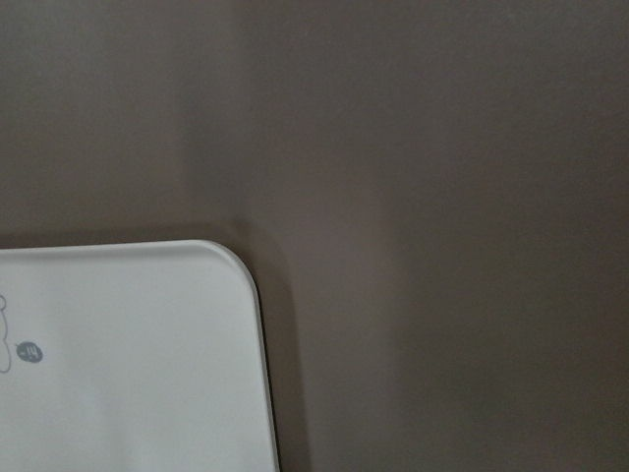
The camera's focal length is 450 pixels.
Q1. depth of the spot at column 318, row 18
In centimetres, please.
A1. 22.1 cm, roughly.

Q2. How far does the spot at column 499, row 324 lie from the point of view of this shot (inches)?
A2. About 8.4 in from the camera.

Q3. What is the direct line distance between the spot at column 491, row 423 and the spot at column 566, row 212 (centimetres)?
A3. ~10.7 cm

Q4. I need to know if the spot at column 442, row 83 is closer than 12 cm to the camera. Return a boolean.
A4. False

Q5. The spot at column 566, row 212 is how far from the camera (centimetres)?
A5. About 19.5 cm.

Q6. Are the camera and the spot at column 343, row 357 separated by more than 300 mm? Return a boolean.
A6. False

